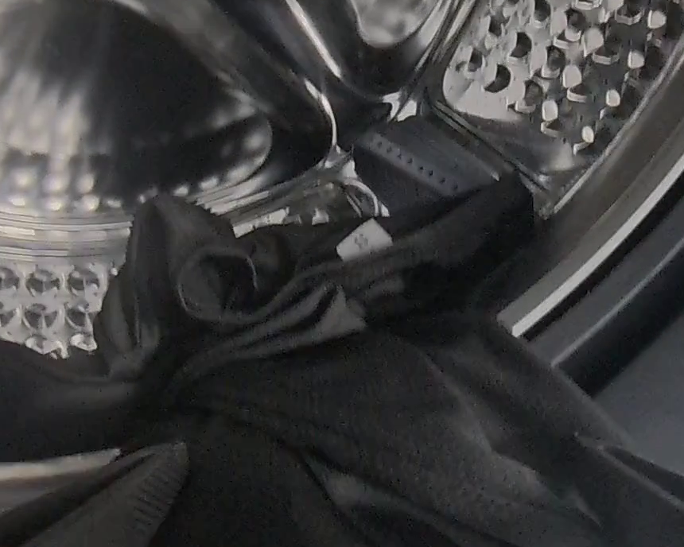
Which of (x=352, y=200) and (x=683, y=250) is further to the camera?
(x=352, y=200)

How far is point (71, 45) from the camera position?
7.09 inches

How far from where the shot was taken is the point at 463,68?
0.909ft

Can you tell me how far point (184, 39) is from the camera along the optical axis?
20.2cm

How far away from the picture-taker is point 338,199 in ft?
1.04

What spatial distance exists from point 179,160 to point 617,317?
259 mm

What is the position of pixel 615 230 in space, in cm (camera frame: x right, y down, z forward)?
(8.2, -1.2, 10.7)

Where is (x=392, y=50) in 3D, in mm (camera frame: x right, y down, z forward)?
(37, -168, 282)

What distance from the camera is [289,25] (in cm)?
22.2

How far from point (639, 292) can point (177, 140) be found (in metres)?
0.26

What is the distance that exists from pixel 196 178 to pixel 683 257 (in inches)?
10.82

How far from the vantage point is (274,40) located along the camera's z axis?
22.5 cm

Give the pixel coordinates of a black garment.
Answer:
(351, 423)

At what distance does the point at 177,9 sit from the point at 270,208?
0.512 feet

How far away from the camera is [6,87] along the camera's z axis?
17.6 cm

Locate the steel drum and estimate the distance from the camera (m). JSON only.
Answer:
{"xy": [85, 27], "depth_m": 0.176}

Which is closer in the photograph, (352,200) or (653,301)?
(653,301)

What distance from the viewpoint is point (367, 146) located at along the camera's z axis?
0.917 ft
